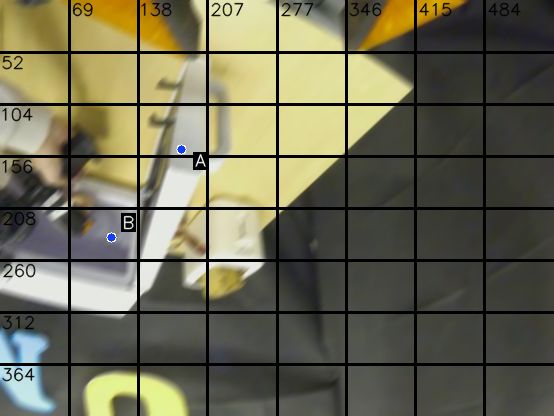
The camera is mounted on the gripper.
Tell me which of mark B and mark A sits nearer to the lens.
mark A

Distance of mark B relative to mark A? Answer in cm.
53.0

